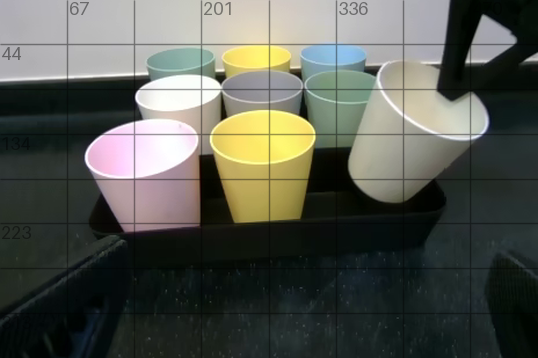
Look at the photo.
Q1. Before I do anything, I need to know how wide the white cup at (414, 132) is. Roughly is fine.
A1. 9 centimetres

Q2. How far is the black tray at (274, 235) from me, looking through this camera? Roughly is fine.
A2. 27 centimetres

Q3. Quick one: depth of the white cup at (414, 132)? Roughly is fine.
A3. 22 centimetres

